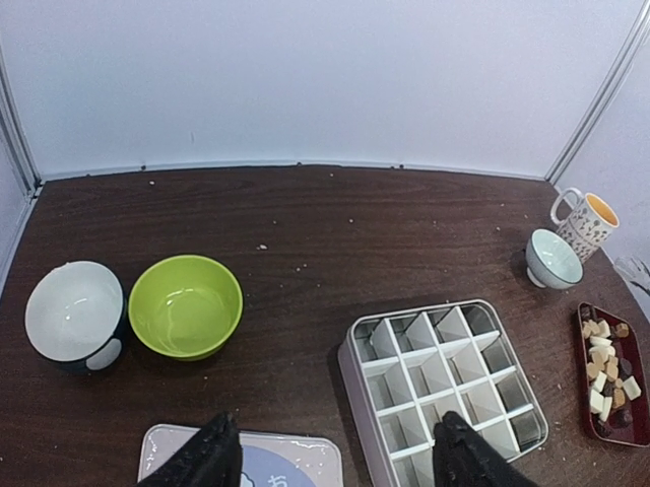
The white gridded box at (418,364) sits 34 centimetres from the camera.
To reach the white gridded box, the hand has to go right.
